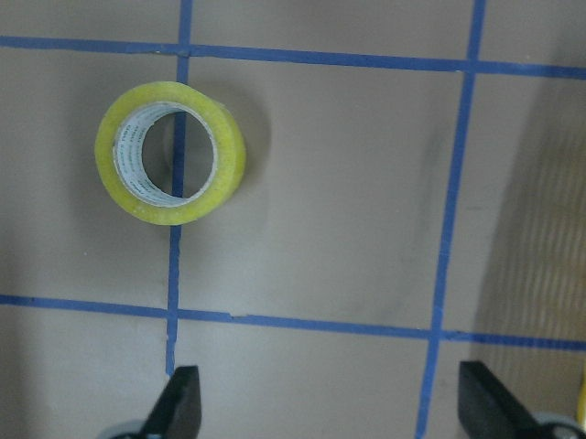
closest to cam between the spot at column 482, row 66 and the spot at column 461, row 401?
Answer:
The spot at column 461, row 401.
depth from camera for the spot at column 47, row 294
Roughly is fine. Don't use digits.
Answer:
Forty centimetres.
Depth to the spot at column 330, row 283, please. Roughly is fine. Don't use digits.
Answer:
Thirty-eight centimetres.
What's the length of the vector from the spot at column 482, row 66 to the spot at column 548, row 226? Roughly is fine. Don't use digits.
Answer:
Fifteen centimetres.
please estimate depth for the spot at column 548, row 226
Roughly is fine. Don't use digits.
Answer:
Thirty-seven centimetres.
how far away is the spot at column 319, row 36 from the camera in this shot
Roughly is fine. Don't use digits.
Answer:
Thirty-five centimetres.
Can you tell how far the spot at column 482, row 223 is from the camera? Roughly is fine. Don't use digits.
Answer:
Thirty-seven centimetres.
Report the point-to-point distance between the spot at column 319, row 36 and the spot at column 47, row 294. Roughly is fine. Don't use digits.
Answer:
Thirty-four centimetres.
